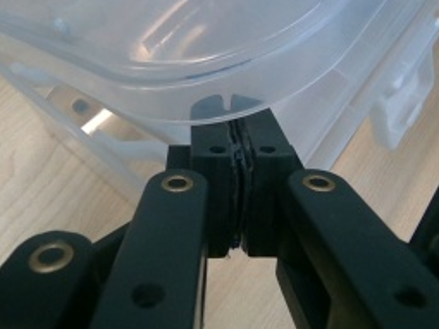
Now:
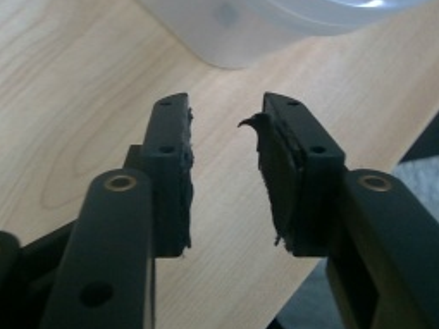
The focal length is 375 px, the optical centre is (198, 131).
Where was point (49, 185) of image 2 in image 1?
out of view
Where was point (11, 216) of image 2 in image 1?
out of view
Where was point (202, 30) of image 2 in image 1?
hidden
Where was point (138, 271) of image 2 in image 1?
on the gripper
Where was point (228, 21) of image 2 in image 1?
hidden
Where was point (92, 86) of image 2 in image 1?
hidden
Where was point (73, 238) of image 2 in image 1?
on the gripper
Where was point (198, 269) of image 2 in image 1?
out of view
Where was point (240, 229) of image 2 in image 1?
out of view
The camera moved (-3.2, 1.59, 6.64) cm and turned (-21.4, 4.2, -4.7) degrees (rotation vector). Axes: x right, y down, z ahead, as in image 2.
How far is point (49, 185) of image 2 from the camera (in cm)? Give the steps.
In image 1: out of view, so can't triangulate
Depth by eye ≈ 18.0 cm
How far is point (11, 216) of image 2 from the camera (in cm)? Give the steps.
In image 1: out of view, so can't triangulate
Depth by eye ≈ 17.7 cm
